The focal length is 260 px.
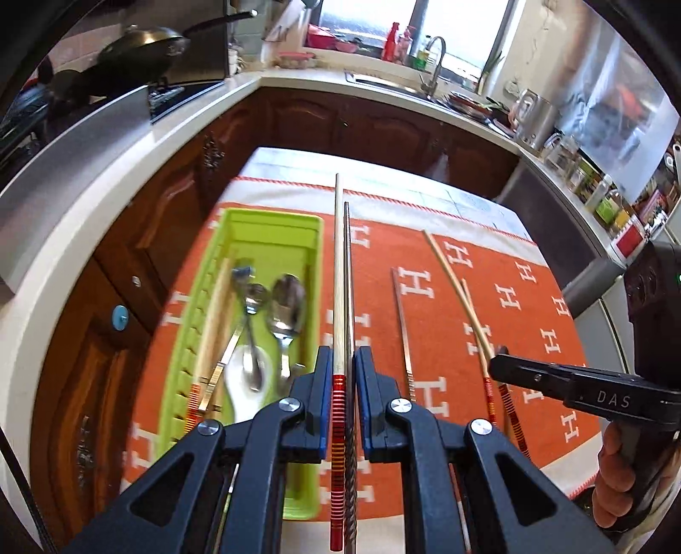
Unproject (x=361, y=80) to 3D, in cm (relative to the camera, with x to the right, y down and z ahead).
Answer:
(10.1, -94.0, 89.9)

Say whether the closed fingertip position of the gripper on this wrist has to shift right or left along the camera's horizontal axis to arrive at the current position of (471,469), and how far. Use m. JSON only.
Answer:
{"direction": "right", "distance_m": 0.039}

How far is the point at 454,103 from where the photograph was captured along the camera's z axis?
2.913 ft

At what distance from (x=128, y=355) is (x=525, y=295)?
66.2 cm

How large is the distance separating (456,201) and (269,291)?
0.445 metres

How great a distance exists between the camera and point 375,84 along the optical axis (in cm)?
88.9

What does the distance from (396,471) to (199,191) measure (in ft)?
2.069

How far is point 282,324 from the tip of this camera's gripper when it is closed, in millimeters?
122

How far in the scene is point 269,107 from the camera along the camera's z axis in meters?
0.750

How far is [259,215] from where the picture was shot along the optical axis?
29.1 centimetres

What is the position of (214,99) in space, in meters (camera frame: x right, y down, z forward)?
(-0.278, -0.423, 0.421)

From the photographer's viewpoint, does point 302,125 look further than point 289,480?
Yes

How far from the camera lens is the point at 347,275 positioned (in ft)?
0.476

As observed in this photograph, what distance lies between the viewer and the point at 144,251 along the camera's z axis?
0.340m

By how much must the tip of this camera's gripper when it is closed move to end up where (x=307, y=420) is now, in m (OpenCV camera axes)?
(-0.010, 0.007, -0.054)

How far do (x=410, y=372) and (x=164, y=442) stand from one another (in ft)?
0.768

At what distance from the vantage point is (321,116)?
78.9cm

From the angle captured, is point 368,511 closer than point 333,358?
No

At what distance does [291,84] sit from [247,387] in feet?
3.018

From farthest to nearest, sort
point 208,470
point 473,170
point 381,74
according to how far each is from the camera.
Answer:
1. point 381,74
2. point 473,170
3. point 208,470

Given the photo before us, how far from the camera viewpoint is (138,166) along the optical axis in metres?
0.240

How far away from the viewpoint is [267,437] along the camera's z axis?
64mm

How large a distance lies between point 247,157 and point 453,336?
86.6 cm

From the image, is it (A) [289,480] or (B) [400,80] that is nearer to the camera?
(A) [289,480]

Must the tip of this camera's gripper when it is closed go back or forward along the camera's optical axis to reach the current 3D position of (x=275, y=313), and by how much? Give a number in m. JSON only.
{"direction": "forward", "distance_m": 0.112}

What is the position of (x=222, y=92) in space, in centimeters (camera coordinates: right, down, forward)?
(-29.3, -49.5, 47.0)

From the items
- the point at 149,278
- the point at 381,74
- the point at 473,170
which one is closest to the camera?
the point at 149,278
